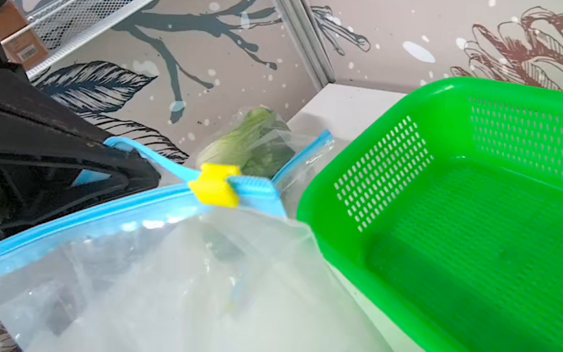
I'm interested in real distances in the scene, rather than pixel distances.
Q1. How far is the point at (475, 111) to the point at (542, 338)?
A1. 24 cm.

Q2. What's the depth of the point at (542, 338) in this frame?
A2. 36 cm.

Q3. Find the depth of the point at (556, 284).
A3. 38 cm.

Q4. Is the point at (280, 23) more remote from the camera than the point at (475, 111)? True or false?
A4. True.

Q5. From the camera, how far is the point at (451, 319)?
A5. 41 cm.

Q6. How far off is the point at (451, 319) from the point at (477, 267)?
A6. 6 cm.

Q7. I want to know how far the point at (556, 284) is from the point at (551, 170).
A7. 12 cm.

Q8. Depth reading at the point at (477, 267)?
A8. 43 cm.

